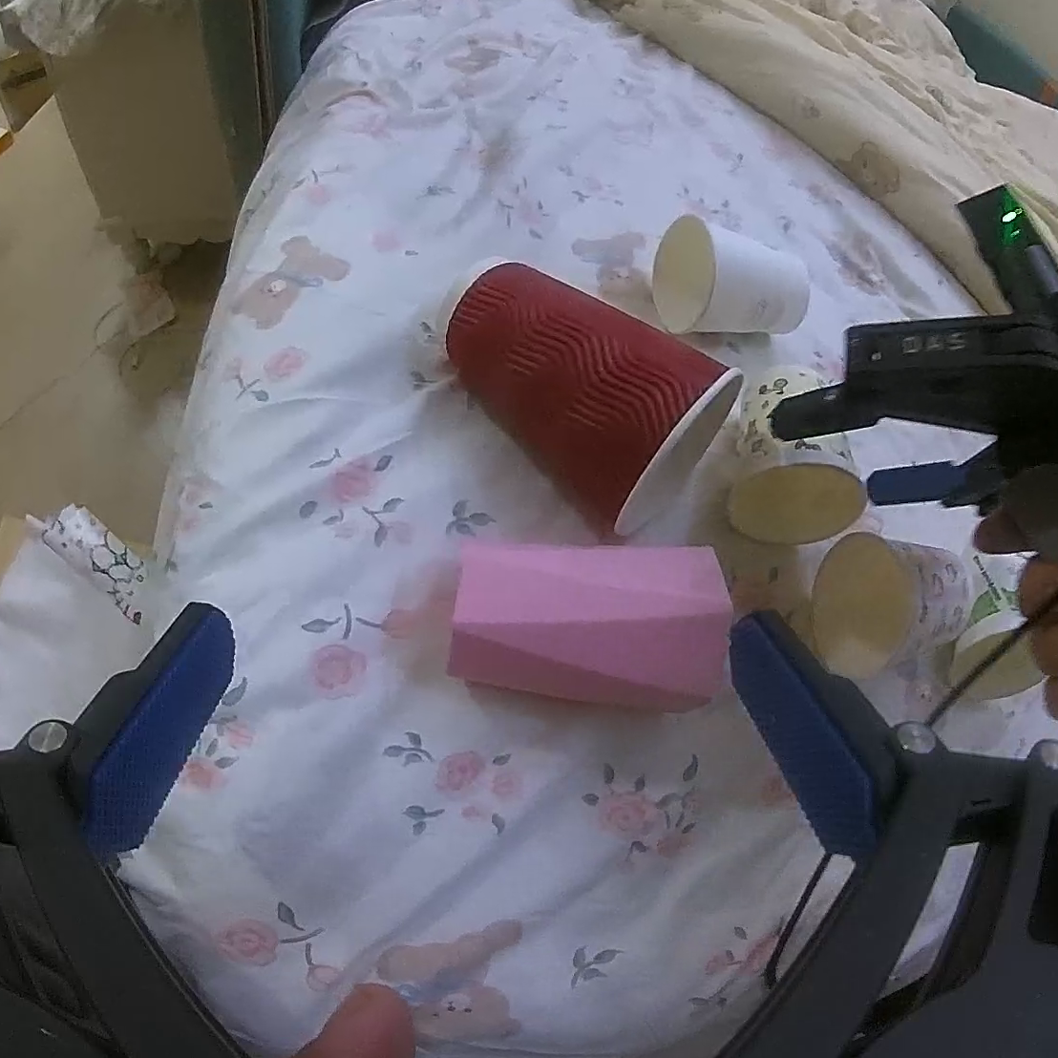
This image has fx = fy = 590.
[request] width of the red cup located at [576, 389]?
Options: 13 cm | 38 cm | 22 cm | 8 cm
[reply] 8 cm
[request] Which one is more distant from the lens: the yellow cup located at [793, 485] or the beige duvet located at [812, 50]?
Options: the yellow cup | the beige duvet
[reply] the beige duvet
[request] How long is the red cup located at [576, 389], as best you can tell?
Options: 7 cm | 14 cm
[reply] 14 cm
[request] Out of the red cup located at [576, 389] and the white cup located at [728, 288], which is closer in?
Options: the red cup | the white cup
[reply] the red cup
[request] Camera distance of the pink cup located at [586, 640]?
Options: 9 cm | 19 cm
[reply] 19 cm
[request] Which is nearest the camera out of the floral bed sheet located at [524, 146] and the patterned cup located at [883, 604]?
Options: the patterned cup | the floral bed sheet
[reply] the patterned cup
